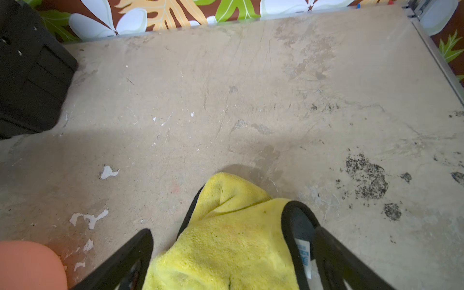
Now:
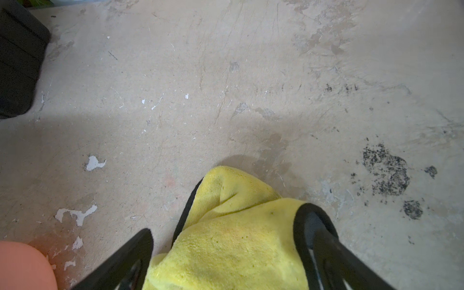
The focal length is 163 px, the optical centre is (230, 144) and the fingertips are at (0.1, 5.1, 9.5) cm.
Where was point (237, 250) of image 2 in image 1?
[234, 244]
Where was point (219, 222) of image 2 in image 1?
[218, 219]
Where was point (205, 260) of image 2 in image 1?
[206, 251]
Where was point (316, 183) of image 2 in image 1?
[305, 188]
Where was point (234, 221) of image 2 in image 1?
[231, 218]
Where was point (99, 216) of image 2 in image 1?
[110, 220]
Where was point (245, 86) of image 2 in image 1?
[243, 105]
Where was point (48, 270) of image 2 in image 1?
[60, 270]
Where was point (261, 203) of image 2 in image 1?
[255, 204]
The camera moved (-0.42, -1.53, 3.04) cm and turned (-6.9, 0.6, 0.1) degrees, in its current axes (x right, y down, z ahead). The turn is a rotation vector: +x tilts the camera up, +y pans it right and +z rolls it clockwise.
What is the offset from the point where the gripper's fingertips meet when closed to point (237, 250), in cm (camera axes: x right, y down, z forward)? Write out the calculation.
Match in image 1: (234, 244)
Lens distortion: small
Without the rotation = (234, 244) rotated by (6.9, -0.6, -0.1) degrees = (232, 219)
Shift in y = 219 - 250 = -31 px
Pixels from centre = 219 - 144 = 75 px
Depth = (focal length × move down - pixels from centre × move ahead) / shift = (163 × (-1.53) - 75 × 3.04) / (-31) = (-249.39 - 228) / (-31) = -477.39 / (-31) = 15.4 cm
Right of the camera ≈ 0.6 cm
Down from the camera ≈ 9.4 cm
Offset = (right, down, depth) - fingertips = (0.6, 9.4, 15.4) - (0.1, 5.1, 9.5) = (0.5, 4.3, 5.9) cm
Between the fingers? no
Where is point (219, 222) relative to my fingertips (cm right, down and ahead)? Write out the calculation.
Match in image 1: (218, 219)
Lens distortion: small
Without the rotation = (218, 219) rotated by (6.9, -0.6, -0.1) degrees = (217, 196)
Shift in y = 196 - 222 = -26 px
Pixels from centre = 196 - 144 = 52 px
Depth = (focal length × move down - pixels from centre × move ahead) / shift = (163 × (-1.53) - 52 × 3.04) / (-26) = (-249.39 - 158.08) / (-26) = -407.47 / (-26) = 15.7 cm
Right of the camera ≈ -1.1 cm
Down from the camera ≈ 7.0 cm
Offset = (right, down, depth) - fingertips = (-1.1, 7.0, 15.7) - (0.1, 5.1, 9.5) = (-1.2, 1.9, 6.2) cm
Between the fingers? no
